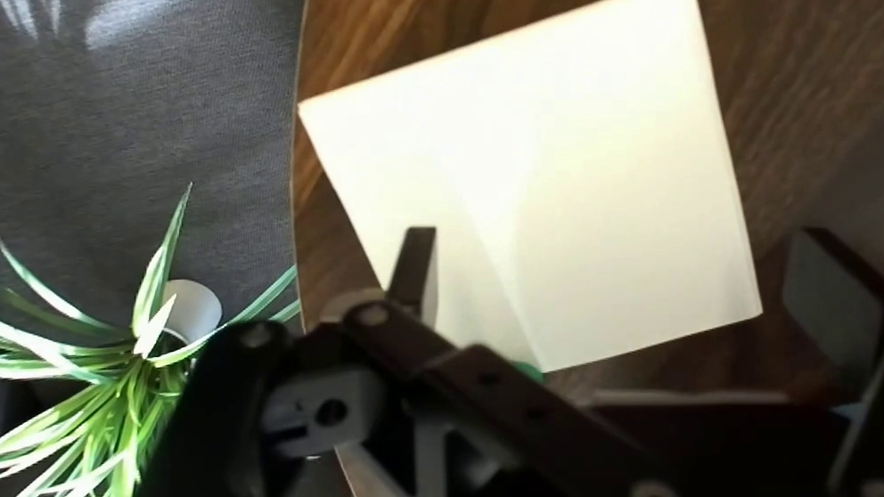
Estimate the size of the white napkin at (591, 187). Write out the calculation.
Physical size ≈ 12.2 cm
Endpoints: (371, 261), (726, 142)
Apparent size = sqrt((726 - 371)^2 + (261 - 142)^2) = 374 px
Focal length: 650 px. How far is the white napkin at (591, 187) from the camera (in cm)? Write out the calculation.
Depth = focal length * physical size / apparent size = 650 * 12.2 / 374 = 21.2 cm
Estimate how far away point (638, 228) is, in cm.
21.8
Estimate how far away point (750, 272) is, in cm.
22.5
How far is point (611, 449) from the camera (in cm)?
7.5
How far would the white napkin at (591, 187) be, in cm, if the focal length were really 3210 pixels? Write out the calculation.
Depth = focal length * physical size / apparent size = 3210 * 12.2 / 374 = 104.7 cm
